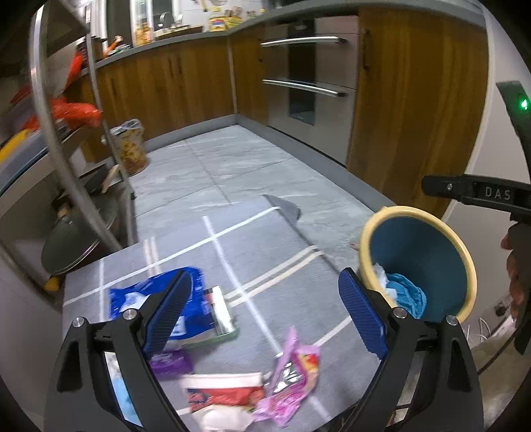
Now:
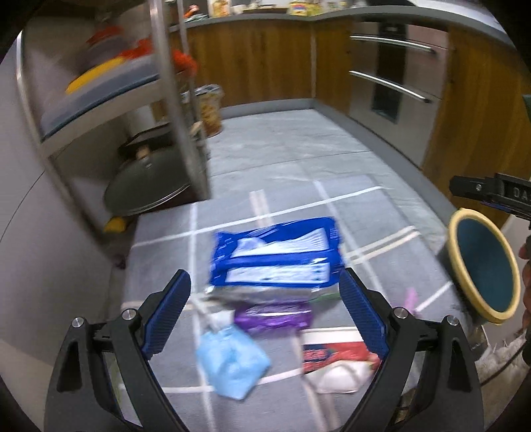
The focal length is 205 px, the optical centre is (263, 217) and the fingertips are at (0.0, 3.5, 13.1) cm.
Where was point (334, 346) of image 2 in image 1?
[208, 391]
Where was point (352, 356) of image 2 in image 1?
[228, 401]
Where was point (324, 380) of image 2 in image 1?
[206, 420]
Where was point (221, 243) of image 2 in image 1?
[113, 299]
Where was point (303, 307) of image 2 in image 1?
[177, 355]
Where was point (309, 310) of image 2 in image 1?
[181, 358]
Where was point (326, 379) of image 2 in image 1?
[208, 419]
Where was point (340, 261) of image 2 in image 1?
[203, 311]
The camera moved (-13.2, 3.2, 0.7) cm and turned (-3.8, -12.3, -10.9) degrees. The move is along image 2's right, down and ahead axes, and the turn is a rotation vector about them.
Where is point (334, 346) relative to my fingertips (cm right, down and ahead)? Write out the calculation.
Same point in image 1: (208, 391)
Lens distortion: too large to triangulate
Estimated depth ≈ 17.4 cm
Right of the camera ≈ 7.5 cm
Down from the camera ≈ 13.4 cm
From the fingertips = (right, down, depth) − fingertips = (7.5, 13.4, 17.4) − (0.0, 3.5, 13.1) = (7.5, 9.9, 4.3) cm
Would the fingertips close on that exact spot? no
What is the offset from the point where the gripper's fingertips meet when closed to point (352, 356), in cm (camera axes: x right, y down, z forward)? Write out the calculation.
Same point in image 1: (228, 401)
Lens distortion: too large to triangulate
Estimated depth ≈ 16.2 cm
Right of the camera ≈ 9.4 cm
Down from the camera ≈ 14.5 cm
From the fingertips = (right, down, depth) − fingertips = (9.4, 14.5, 16.2) − (0.0, 3.5, 13.1) = (9.4, 11.0, 3.1) cm
Would the fingertips close on that exact spot? no
